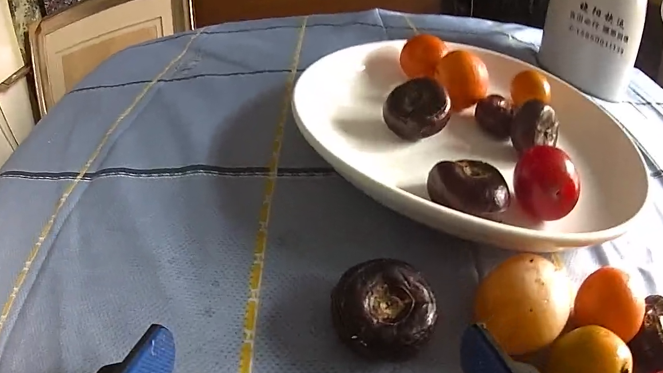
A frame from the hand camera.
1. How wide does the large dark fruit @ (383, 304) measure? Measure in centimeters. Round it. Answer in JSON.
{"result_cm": 4}
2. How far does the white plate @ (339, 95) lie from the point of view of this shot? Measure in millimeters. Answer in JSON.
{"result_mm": 253}
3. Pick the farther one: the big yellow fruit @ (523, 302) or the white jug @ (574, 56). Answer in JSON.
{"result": "white jug"}
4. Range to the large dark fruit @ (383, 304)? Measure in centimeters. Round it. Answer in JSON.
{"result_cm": 13}
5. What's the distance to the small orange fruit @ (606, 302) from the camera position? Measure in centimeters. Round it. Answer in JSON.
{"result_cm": 11}
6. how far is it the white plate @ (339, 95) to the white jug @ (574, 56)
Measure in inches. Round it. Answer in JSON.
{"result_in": 13}
